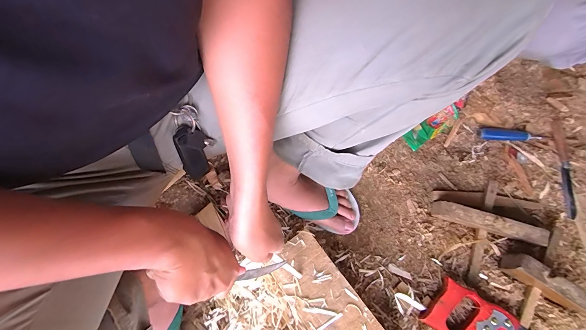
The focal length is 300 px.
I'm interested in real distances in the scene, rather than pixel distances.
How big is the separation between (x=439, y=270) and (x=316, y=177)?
303 millimetres

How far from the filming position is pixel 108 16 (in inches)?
6.30

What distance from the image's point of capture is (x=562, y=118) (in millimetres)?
656

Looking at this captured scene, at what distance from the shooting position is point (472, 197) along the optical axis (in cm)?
58.4

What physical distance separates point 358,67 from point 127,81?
0.655ft

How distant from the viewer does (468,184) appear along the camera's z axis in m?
0.60

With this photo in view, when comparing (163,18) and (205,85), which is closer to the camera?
(163,18)

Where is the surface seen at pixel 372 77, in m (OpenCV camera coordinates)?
(0.077, -0.084, 0.288)

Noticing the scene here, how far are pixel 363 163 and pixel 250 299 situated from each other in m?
0.30

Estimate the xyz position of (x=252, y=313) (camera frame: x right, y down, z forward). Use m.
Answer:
(-0.069, 0.251, 0.505)

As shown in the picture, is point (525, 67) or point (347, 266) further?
point (525, 67)

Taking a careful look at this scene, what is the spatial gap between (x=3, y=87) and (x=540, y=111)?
0.87m

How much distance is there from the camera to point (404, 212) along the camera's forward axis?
0.60 m

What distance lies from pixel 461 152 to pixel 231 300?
540mm

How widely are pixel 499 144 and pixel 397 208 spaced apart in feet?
0.88

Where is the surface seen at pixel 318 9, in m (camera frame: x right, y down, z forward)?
(0.025, -0.152, 0.293)

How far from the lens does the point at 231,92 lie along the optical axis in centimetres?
29.7

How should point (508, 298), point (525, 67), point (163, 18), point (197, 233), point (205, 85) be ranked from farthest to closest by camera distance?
point (525, 67)
point (508, 298)
point (205, 85)
point (197, 233)
point (163, 18)

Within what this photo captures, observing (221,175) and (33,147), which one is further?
(221,175)

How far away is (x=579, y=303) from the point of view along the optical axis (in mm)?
475

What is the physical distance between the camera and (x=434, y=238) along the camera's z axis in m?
0.58

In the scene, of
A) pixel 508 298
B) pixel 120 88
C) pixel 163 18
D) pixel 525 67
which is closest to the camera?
pixel 163 18

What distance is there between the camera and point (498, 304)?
0.51 m
